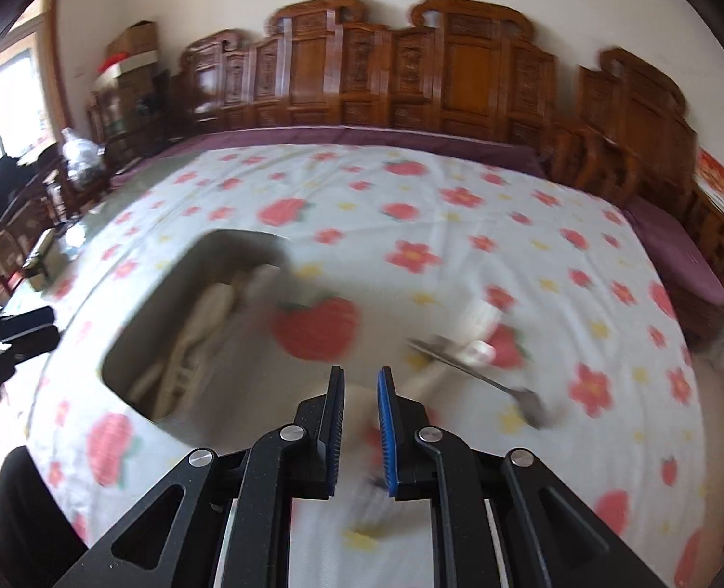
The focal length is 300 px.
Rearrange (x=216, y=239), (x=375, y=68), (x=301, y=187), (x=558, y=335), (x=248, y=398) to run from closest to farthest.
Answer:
1. (x=248, y=398)
2. (x=558, y=335)
3. (x=216, y=239)
4. (x=301, y=187)
5. (x=375, y=68)

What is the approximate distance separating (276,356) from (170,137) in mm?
1988

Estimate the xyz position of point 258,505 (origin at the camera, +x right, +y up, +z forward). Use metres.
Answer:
(-0.022, -0.045, 0.049)

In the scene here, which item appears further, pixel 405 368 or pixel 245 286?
pixel 245 286

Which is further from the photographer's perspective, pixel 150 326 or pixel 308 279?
pixel 308 279

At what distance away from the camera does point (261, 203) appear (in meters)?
0.447

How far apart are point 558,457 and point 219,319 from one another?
1.078 feet

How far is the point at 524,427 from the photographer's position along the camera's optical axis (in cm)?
19.5

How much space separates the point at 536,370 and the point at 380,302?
165mm

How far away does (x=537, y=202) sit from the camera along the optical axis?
17.29 inches

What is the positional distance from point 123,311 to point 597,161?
93.9 centimetres

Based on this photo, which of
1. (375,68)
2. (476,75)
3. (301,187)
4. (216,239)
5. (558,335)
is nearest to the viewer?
(558,335)

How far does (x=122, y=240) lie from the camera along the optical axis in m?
0.423

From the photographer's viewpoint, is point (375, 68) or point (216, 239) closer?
point (216, 239)

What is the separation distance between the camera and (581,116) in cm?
78.7

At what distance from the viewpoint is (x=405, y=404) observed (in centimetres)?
9.9

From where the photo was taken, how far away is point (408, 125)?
109.1 centimetres

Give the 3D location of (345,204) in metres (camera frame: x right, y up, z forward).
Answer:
(-0.024, 0.133, 0.428)

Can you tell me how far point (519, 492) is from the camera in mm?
53

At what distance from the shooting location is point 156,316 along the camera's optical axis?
249 mm

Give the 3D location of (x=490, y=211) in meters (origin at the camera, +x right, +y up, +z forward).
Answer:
(0.196, 0.127, 0.413)

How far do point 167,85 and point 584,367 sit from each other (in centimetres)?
234.9

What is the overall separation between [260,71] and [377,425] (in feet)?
5.316
